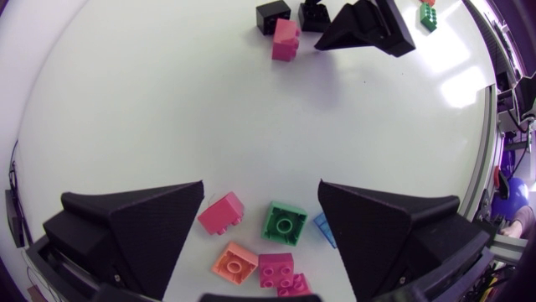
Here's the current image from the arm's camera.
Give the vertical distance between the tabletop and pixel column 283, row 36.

It's 3.0 centimetres up.

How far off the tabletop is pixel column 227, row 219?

It's 3.1 centimetres up.

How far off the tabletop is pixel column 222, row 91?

It's 0.0 centimetres up.

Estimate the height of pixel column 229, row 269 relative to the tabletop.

Its height is 2.2 centimetres.

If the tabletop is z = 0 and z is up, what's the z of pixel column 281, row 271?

It's 2.3 centimetres up.

